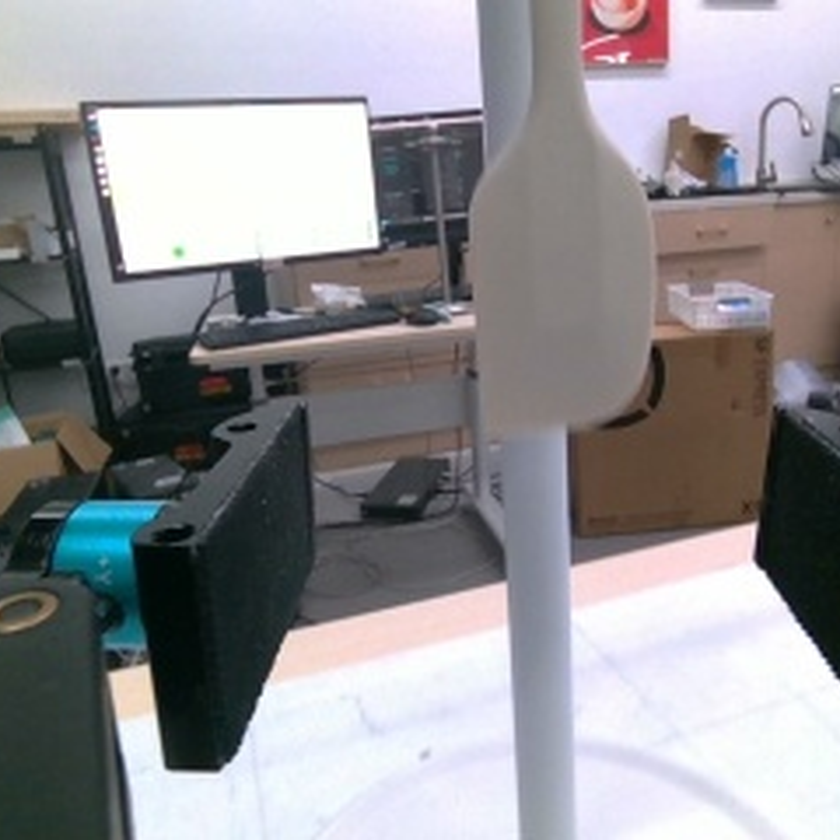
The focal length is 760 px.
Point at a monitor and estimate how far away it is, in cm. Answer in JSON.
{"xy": [232, 176], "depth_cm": 168.0}
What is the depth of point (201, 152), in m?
1.641
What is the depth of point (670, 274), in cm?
292.6
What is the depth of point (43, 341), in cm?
272.7
